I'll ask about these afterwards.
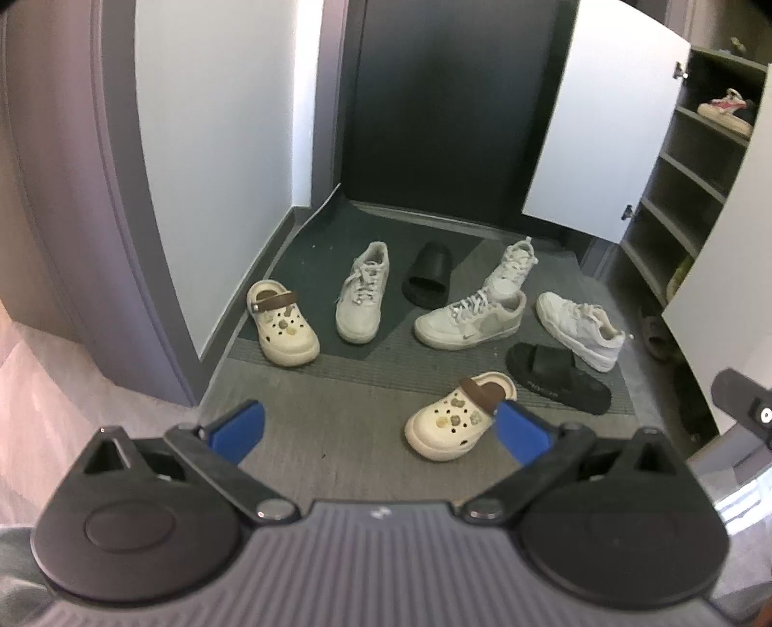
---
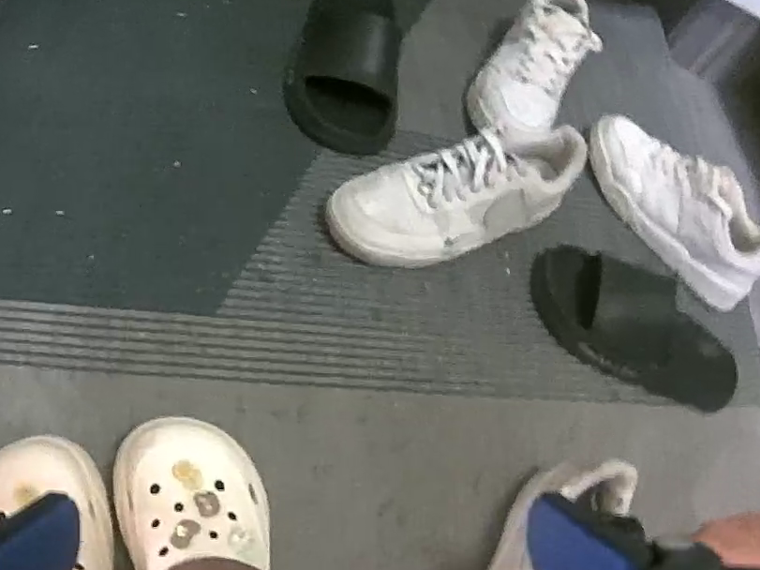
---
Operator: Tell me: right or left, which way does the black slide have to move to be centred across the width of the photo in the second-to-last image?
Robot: left
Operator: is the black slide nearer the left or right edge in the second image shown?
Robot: right
